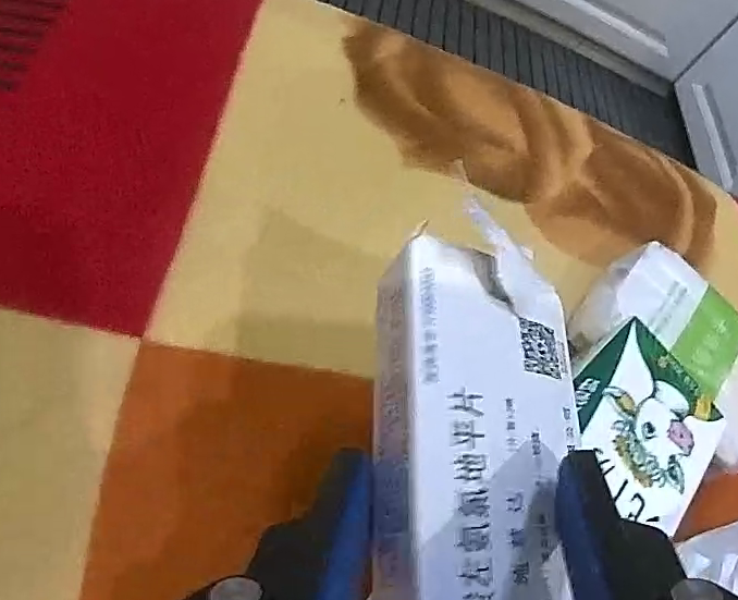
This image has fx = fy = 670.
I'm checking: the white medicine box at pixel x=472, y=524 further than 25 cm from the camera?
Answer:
Nope.
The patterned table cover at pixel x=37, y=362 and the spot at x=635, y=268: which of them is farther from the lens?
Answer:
I'd go with the spot at x=635, y=268.
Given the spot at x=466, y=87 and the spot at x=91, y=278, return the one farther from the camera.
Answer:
My answer is the spot at x=466, y=87.
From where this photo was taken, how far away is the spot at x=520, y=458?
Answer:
About 12 cm from the camera.
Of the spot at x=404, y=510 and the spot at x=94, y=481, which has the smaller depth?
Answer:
The spot at x=404, y=510 is nearer the lens.
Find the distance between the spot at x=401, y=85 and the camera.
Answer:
26 cm from the camera.
